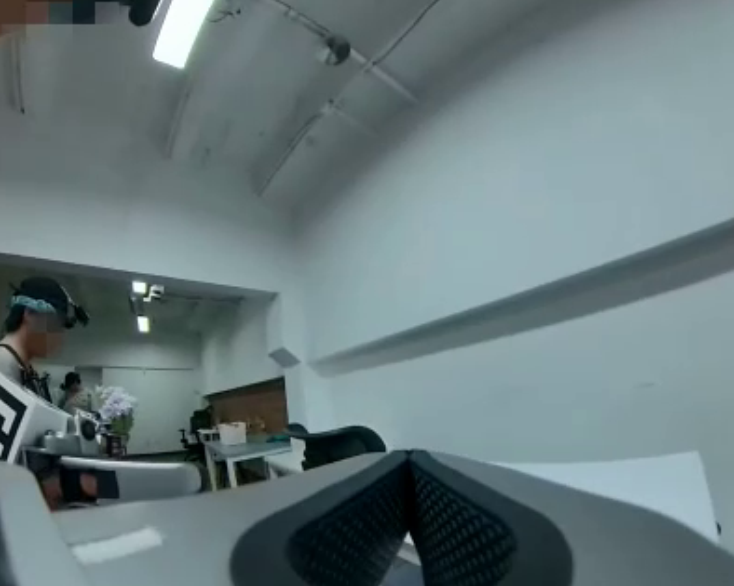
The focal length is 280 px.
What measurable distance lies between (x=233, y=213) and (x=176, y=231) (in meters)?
0.55

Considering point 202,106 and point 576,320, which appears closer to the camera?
point 576,320

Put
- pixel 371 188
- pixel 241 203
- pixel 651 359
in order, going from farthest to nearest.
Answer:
1. pixel 241 203
2. pixel 371 188
3. pixel 651 359

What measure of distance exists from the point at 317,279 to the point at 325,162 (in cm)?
105.9

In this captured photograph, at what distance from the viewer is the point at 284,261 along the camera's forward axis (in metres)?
2.74

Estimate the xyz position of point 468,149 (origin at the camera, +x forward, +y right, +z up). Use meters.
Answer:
(1.418, 0.537, 0.811)

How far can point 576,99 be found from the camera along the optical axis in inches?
37.94

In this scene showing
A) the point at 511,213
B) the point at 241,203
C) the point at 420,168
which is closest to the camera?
the point at 511,213

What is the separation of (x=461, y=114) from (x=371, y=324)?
1435mm

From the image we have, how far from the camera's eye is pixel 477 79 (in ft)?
4.68

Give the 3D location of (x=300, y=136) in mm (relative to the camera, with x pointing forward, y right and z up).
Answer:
(2046, -529, 1187)

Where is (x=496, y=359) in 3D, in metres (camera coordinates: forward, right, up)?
(1.286, 0.644, -0.336)

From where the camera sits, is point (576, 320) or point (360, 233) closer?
point (576, 320)

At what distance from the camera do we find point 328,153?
237.2 centimetres

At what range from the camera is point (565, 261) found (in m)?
0.96

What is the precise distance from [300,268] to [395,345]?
4.367 ft

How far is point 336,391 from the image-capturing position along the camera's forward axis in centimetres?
230.0

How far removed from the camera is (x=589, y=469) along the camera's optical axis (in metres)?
0.27

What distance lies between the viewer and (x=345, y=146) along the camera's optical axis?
2.30 metres

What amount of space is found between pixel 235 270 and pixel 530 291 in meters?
2.27

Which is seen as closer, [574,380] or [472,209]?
[574,380]

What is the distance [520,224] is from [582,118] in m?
0.59

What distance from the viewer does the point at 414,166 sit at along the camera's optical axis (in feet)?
5.68
